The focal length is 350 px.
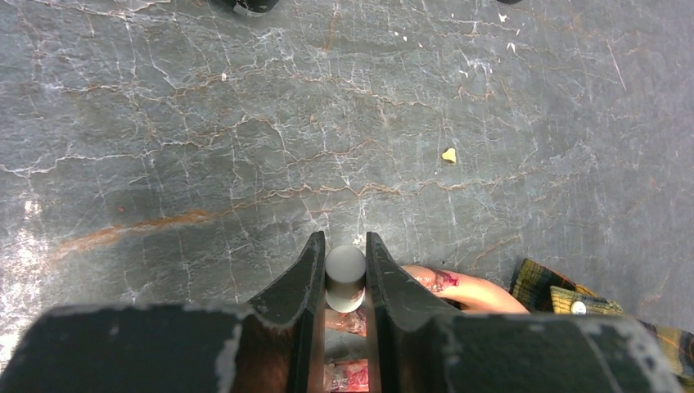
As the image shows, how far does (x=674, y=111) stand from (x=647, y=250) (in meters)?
0.251

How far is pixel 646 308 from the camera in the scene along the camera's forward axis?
1.431 feet

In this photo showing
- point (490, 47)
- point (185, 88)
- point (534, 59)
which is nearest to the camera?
point (185, 88)

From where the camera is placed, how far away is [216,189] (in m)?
0.158

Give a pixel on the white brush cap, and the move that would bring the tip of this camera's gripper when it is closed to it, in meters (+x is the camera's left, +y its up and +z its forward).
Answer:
[344,274], offset (0.001, -0.006, -0.038)

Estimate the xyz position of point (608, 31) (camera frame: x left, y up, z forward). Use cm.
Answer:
(-30.0, 19.4, 41.0)

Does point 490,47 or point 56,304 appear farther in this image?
point 490,47

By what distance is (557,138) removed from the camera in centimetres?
33.1

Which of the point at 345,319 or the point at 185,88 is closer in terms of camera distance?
the point at 185,88

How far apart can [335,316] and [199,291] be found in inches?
2.54

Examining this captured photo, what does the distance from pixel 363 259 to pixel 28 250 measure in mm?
117

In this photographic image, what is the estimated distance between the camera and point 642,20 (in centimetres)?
47.4

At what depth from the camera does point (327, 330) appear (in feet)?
0.599

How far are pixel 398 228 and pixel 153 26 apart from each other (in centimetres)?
16.0

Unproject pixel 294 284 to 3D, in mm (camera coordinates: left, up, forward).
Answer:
(15, -23, 92)

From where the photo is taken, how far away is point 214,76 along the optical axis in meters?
0.159

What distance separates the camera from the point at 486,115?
270mm

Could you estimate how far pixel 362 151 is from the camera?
20.4 centimetres
